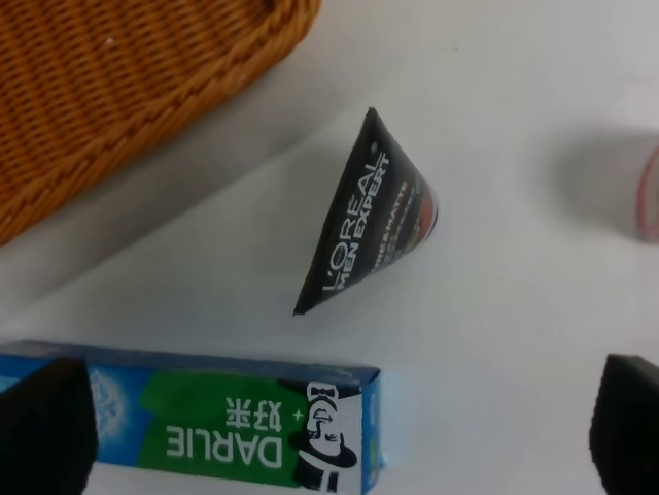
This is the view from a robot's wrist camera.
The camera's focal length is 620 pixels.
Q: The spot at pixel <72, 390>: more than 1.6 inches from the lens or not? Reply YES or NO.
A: YES.
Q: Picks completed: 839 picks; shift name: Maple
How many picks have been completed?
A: 839 picks
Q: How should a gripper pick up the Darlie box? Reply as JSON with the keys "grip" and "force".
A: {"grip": "across the two long sides, near the middle", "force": "gentle, so the cardboard is not crushed"}
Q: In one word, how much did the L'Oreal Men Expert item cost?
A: Unknown
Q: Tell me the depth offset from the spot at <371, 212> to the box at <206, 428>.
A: 3.7 inches.
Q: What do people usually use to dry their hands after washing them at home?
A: A hand towel
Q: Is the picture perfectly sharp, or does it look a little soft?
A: The picture looks a little soft and slightly blurry.
